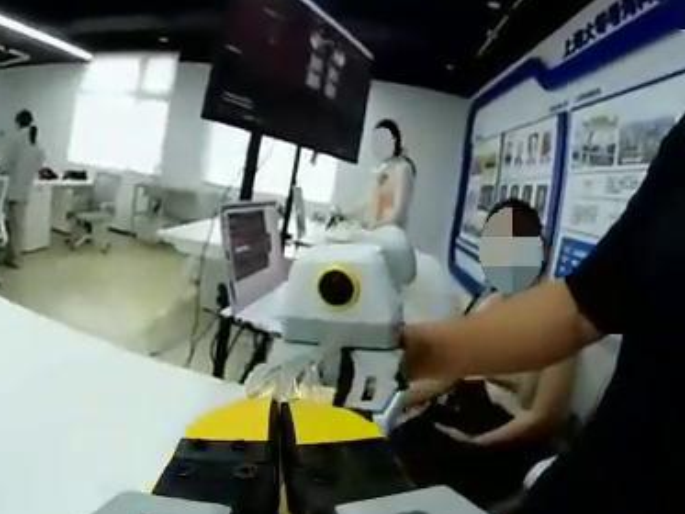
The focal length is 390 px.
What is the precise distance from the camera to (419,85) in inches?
177.76

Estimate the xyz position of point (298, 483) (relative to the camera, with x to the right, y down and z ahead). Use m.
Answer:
(-0.007, 0.045, 0.067)

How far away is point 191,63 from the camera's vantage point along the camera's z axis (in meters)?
4.471

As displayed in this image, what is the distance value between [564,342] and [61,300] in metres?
3.177

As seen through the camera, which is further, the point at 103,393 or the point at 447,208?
the point at 447,208

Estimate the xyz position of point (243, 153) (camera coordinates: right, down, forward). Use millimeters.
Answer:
(-1233, -1300, 4658)

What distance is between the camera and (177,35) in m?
3.863

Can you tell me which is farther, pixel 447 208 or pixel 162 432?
pixel 447 208

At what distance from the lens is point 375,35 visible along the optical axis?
11.343 ft

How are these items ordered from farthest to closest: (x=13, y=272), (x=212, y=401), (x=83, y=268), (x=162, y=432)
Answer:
(x=83, y=268) > (x=13, y=272) > (x=212, y=401) > (x=162, y=432)

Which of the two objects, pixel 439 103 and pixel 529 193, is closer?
pixel 529 193

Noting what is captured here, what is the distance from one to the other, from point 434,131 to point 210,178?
2.883 metres

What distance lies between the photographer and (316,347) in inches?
9.42

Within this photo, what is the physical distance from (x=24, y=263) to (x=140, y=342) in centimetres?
187.2

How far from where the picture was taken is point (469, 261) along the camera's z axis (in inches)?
150.01

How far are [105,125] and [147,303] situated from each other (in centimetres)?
315.3

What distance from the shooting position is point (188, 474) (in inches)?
2.60

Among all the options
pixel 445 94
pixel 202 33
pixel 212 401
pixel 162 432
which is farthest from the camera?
pixel 445 94

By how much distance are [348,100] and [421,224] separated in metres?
3.755

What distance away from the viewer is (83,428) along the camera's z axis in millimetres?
463

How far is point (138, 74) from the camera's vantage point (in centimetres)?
440.4

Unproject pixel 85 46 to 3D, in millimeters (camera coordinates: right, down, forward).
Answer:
(-3579, -2958, 4038)

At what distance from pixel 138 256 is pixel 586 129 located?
4.439 metres
